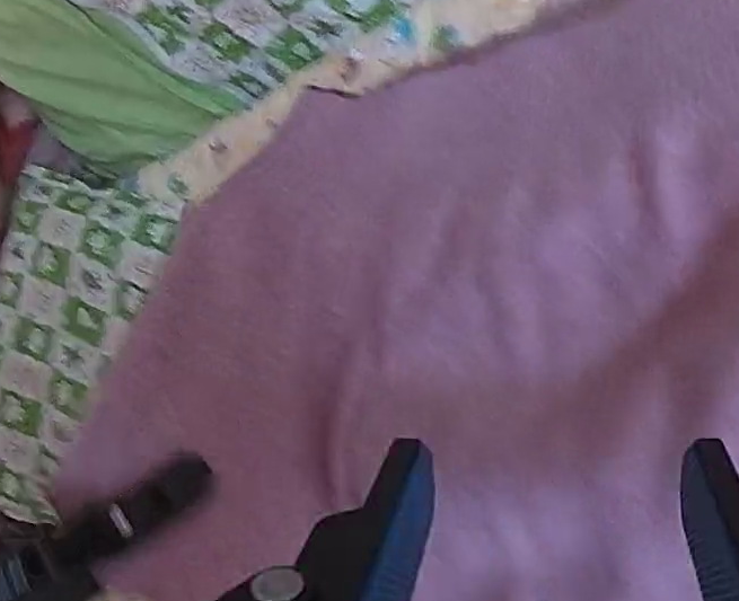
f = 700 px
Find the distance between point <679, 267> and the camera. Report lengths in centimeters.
19.2 cm.
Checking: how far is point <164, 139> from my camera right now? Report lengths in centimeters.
63.7 cm.
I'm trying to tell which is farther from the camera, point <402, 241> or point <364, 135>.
Point <364, 135>.
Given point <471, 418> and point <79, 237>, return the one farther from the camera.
Point <79, 237>.
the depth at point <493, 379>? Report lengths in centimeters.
23.5 cm.
